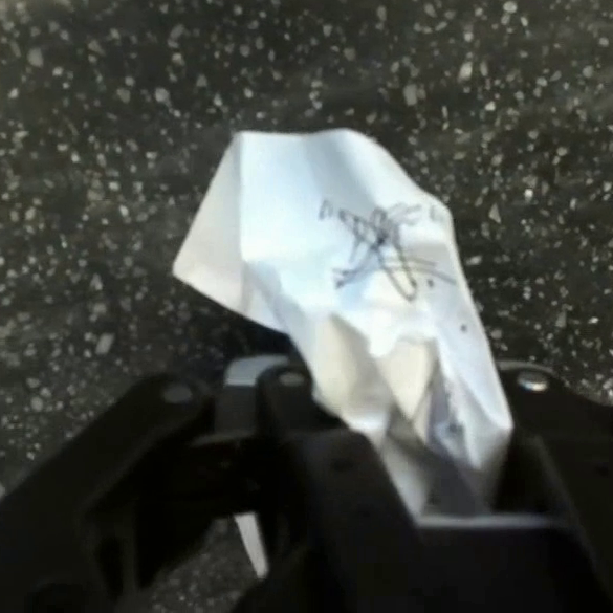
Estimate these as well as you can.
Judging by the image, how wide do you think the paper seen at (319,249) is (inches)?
1.4 inches
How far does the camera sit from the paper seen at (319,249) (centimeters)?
13.8 centimeters
